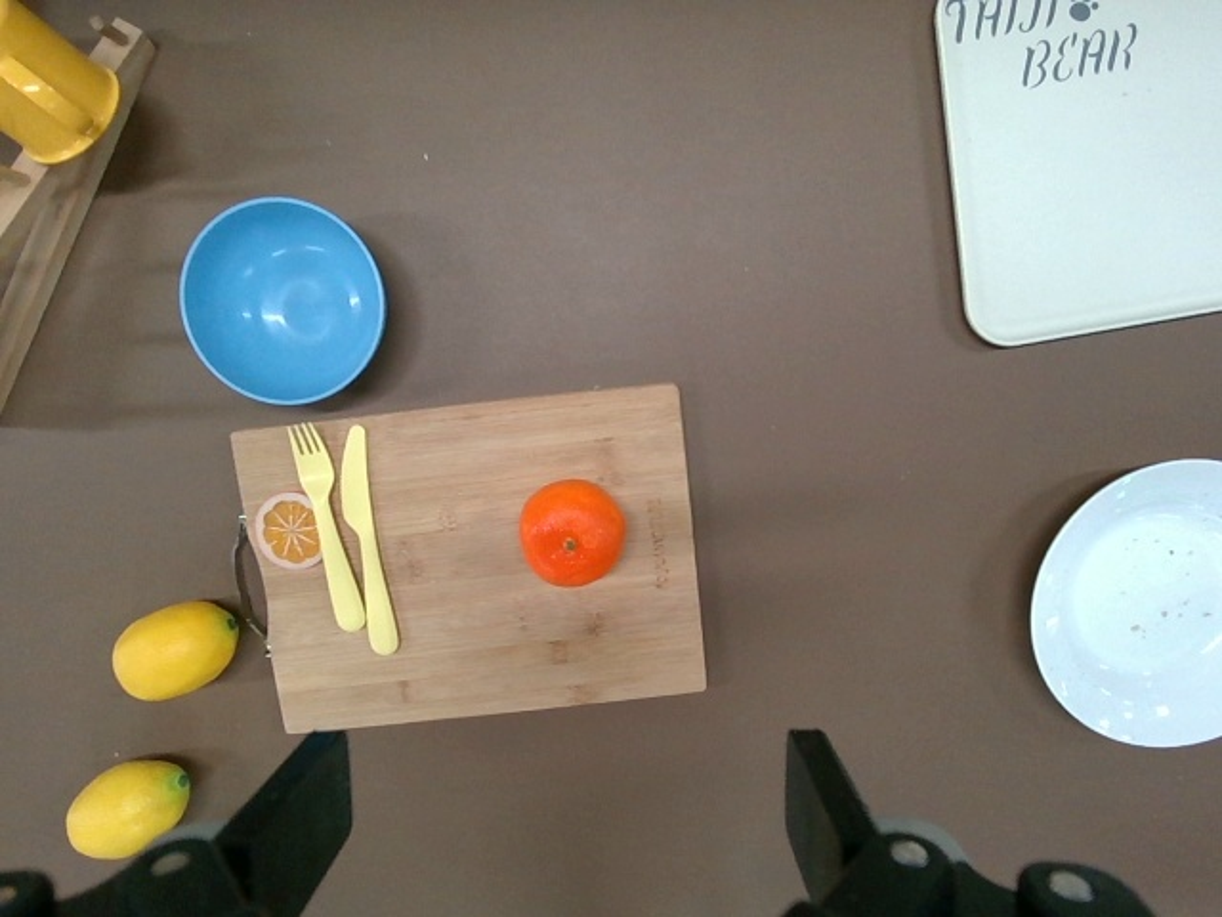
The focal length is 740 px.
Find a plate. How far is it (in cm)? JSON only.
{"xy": [1127, 602], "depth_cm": 57.5}
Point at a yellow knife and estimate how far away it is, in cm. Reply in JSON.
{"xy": [354, 476], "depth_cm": 53.9}
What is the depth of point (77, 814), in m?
0.526
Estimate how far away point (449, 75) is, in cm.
51.7
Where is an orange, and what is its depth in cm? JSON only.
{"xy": [569, 526], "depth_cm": 49.2}
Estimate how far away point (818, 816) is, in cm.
12.3
